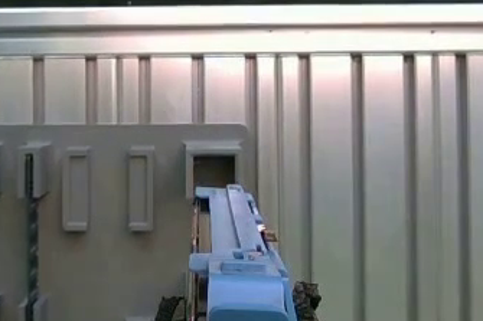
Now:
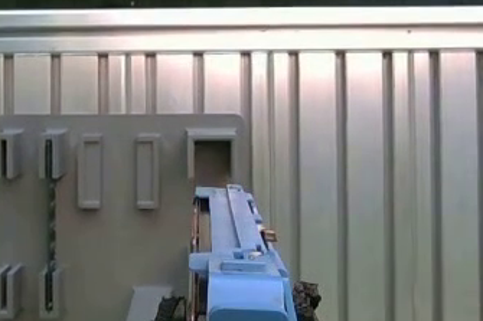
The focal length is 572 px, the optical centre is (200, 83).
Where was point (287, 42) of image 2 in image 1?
[297, 44]
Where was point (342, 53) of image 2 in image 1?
[358, 57]
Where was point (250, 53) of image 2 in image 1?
[255, 57]
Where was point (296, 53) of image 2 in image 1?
[307, 57]
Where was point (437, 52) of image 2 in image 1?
[464, 55]
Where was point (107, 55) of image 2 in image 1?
[95, 58]
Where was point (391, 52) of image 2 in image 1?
[413, 55]
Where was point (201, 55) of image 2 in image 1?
[200, 58]
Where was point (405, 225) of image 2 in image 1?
[429, 248]
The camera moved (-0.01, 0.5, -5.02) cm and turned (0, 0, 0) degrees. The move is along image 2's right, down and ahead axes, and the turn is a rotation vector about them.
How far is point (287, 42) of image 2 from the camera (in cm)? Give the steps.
In image 1: (297, 44)
Lens distortion: small
With the camera's turn undone = (297, 44) rotated by (0, 0, 0) degrees = (297, 44)
Parallax in x = 297 - 287 = 10 px
Pixels from centre = 297 - 200 = 97 px
Depth = (focal length * move right - pixels from centre * move ahead) / parallax = (572 * (-0.01) - 97 * (-5.02)) / 10 = (-5.72 - (-486.94)) / 10 = 481.22 / 10 = 48.1 cm
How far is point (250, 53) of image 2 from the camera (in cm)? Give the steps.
In image 1: (255, 57)
Lens distortion: small
With the camera's turn undone = (255, 57) rotated by (0, 0, 0) degrees = (255, 57)
Parallax in x = 255 - 250 = 5 px, too small to triangulate
Depth: about 47.8 cm
